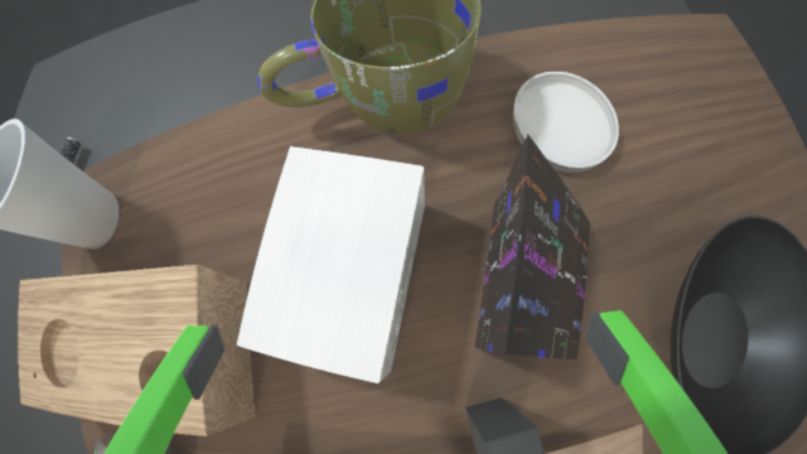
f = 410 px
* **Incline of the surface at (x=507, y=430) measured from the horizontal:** 89°
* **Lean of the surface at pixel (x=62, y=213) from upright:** 6°
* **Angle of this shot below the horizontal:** 74°
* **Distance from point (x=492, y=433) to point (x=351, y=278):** 8.5 centimeters
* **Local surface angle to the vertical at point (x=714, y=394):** 50°
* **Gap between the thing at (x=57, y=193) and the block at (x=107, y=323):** 2.7 centimeters
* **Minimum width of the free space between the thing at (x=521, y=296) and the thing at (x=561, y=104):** 2.7 centimeters
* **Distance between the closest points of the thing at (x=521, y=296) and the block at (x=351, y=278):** 4.0 centimeters
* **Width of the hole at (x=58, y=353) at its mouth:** 4.0 centimeters
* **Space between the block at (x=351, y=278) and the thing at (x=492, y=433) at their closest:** 4.5 centimeters
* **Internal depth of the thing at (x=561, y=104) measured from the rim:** 0.9 centimeters
